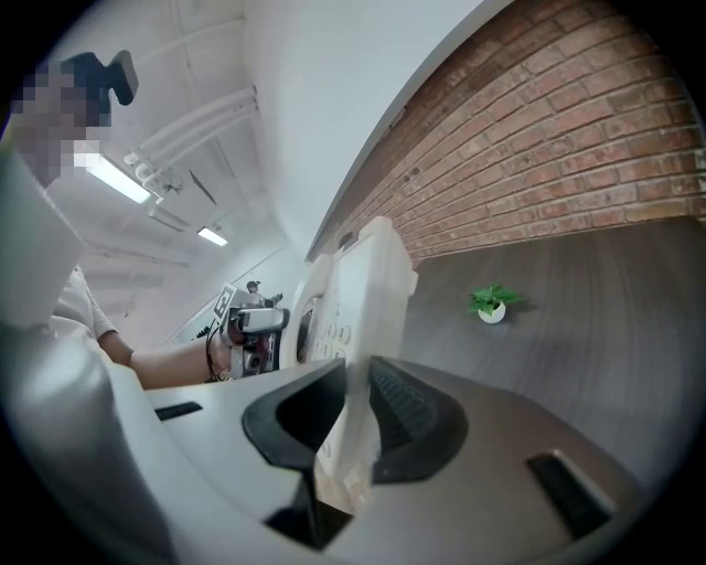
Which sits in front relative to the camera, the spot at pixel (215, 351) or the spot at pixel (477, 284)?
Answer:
the spot at pixel (215, 351)
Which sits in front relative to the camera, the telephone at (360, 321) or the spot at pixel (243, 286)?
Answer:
the telephone at (360, 321)
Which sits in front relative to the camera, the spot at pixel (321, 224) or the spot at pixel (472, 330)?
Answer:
the spot at pixel (472, 330)
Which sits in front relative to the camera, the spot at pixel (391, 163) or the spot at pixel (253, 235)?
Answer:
the spot at pixel (391, 163)
